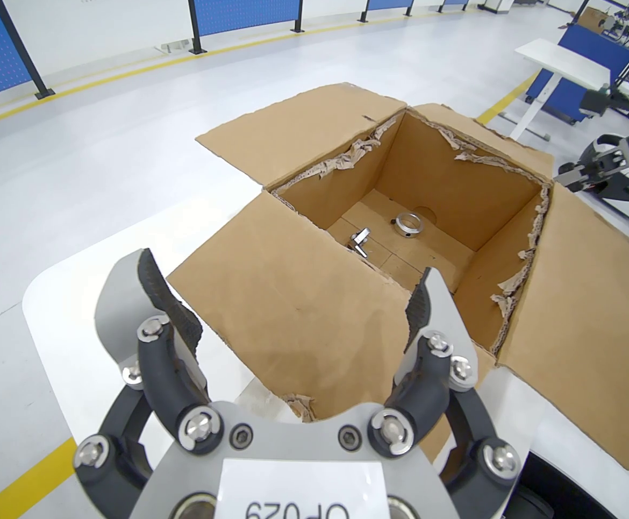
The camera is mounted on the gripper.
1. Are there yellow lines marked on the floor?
Yes, there are yellow lines on the floor.
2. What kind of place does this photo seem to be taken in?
A workshop or robotics lab
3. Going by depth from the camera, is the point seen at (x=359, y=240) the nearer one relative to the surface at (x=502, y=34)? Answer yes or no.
yes
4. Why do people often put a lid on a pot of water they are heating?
So it boils faster
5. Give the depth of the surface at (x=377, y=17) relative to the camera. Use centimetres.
379.6
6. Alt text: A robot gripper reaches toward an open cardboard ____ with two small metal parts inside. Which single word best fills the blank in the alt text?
box
